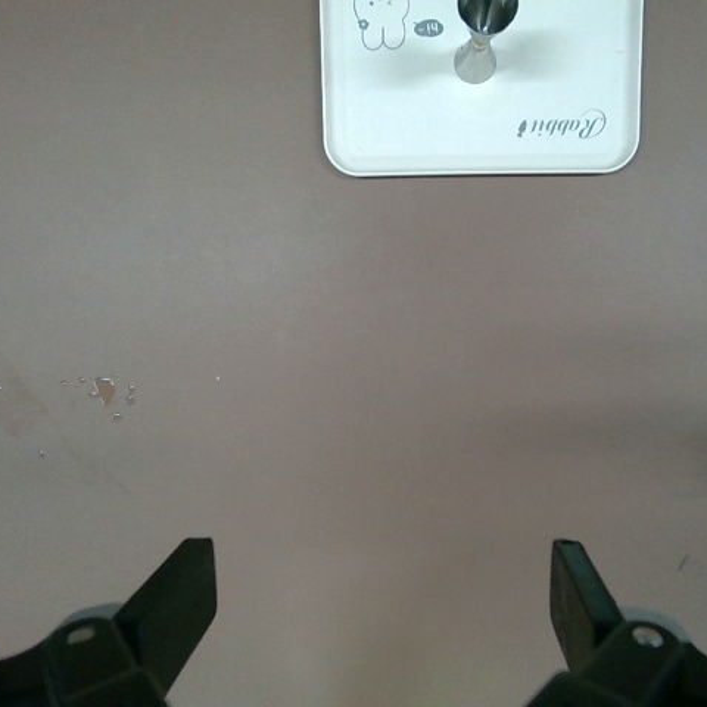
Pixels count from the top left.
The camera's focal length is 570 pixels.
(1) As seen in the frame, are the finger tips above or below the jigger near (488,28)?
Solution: Below.
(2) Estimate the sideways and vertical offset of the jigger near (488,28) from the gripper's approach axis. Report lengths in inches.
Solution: Right by 2.6in, up by 11.8in.
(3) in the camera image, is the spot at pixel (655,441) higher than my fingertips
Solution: Yes.
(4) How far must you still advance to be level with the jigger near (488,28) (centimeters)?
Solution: 31.6cm.
